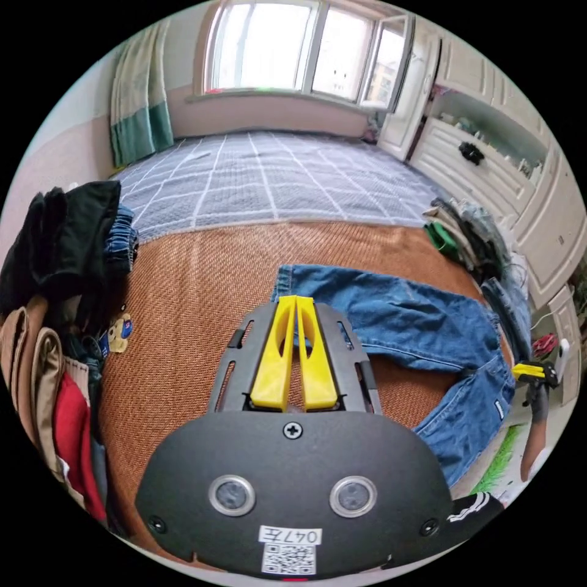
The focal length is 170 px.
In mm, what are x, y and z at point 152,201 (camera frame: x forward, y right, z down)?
(808, -961, -656)

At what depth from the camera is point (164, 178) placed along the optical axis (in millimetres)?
1024

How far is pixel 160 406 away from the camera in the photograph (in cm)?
33.0

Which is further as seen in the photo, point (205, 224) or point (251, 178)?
point (251, 178)

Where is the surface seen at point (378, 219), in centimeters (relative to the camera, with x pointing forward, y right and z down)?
(101.4, 56.2, -53.6)

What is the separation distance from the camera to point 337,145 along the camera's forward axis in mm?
2255

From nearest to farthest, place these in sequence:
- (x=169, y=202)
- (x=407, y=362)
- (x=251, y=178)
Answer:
(x=407, y=362) → (x=169, y=202) → (x=251, y=178)

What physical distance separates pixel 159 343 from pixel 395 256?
1105 millimetres

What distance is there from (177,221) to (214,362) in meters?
0.742

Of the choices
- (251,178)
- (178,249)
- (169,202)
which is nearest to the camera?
(178,249)

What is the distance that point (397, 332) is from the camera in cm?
54.0

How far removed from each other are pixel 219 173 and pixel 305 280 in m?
1.226

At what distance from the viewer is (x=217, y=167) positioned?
3.811 feet

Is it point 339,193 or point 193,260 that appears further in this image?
point 339,193

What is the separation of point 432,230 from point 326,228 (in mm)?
900

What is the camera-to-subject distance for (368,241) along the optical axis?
2.797ft

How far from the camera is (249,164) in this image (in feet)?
4.055

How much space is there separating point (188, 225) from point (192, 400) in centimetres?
75.3

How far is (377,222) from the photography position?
3.236 feet

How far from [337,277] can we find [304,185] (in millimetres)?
891

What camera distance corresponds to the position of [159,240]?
2.067 ft

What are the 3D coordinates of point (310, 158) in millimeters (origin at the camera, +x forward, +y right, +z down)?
(1579, 176, -1604)

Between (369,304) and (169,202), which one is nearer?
(369,304)
